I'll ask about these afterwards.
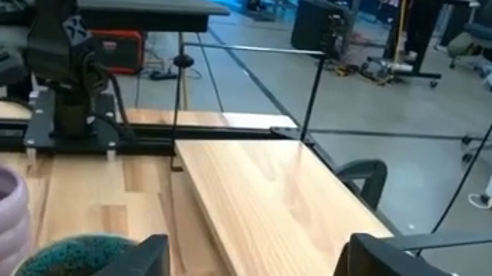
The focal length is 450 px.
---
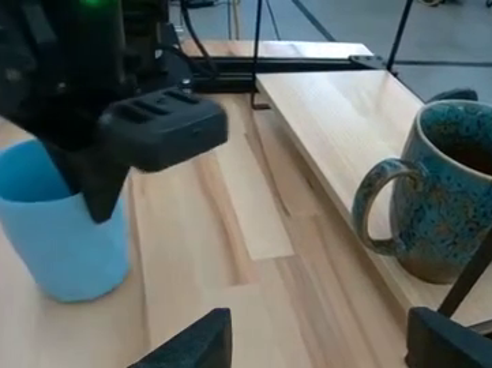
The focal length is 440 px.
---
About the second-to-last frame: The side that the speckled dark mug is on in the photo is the left.
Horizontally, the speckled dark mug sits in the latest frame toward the right.
